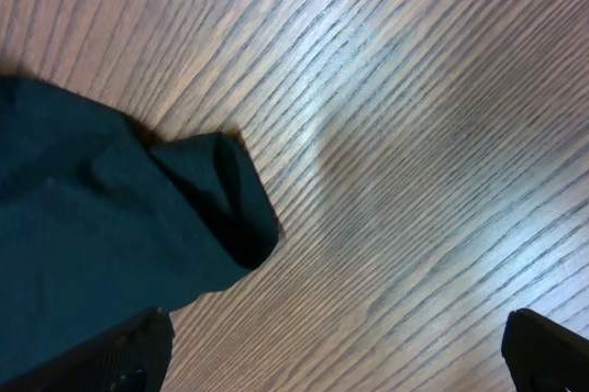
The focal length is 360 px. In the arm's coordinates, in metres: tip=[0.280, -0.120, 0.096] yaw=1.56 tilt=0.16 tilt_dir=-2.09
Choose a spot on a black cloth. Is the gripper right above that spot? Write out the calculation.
Black cloth: pixel (134, 225)
Spot straight below the gripper: (366, 195)
Gap right in the picture ≈ -0.144 m
Gap up in the picture ≈ -0.029 m
Picture right, in the arm's axes = (cos(yaw), sin(yaw)) = (cos(1.56), sin(1.56)) = (0.011, 1.000)
Picture up, in the arm's axes = (-sin(yaw), cos(yaw)) = (-1.000, 0.011)
Move = gap right × picture right + gap up × picture up = -0.144 × (0.011, 1.000) + (-0.029) × (-1.000, 0.011) = (0.027, -0.144) m
New position = tip + move = (0.280, -0.120) + (0.027, -0.144) = (0.307, -0.264) m
Length of the move = √(0.027² + (-0.144)²) = 0.147 m
Lined up (within 0.02 m)? 0.147 ≥ 0.02, so no
